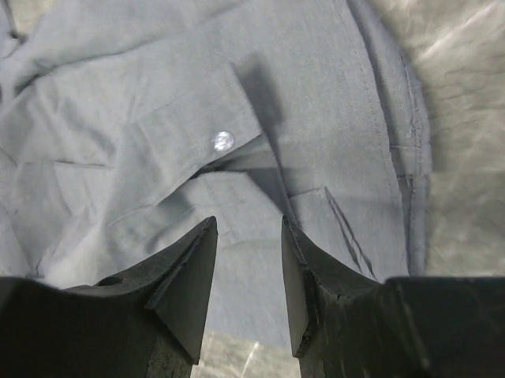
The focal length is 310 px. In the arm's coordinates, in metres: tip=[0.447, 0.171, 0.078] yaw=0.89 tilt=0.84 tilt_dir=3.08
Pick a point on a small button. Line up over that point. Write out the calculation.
Small button: pixel (223, 141)
Going straight down, the gripper lands at: (303, 198)
Gap right in the picture ≈ -0.050 m
Gap up in the picture ≈ 0.036 m
Picture right, in the arm's axes = (cos(yaw), sin(yaw)) = (cos(0.89), sin(0.89)) = (0.629, 0.777)
Picture up, in the arm's axes = (-sin(yaw), cos(yaw)) = (-0.777, 0.629)
Move = gap right × picture right + gap up × picture up = -0.050 × (0.629, 0.777) + 0.036 × (-0.777, 0.629) = (-0.059, -0.016) m
Target = tip + move = (0.447, 0.171) + (-0.059, -0.016) = (0.388, 0.155) m
Length of the move = √((-0.059)² + (-0.016)²) = 0.061 m
Lined up before the move (within 0.02 m)? 0.061 ≥ 0.02, so no
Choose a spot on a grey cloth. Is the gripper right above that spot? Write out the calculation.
Grey cloth: pixel (121, 90)
Going straight down, the gripper lands at: (303, 198)
Gap right in the picture ≈ -0.173 m
Gap up in the picture ≈ 0.074 m
Picture right, in the arm's axes = (cos(yaw), sin(yaw)) = (cos(0.89), sin(0.89)) = (0.629, 0.777)
Picture up, in the arm's axes = (-sin(yaw), cos(yaw)) = (-0.777, 0.629)
Move = gap right × picture right + gap up × picture up = -0.173 × (0.629, 0.777) + 0.074 × (-0.777, 0.629) = (-0.166, -0.088) m
Target = tip + move = (0.447, 0.171) + (-0.166, -0.088) = (0.281, 0.083) m
Length of the move = √((-0.166)² + (-0.088)²) = 0.188 m
Lined up (within 0.02 m)? 0.188 ≥ 0.02, so no
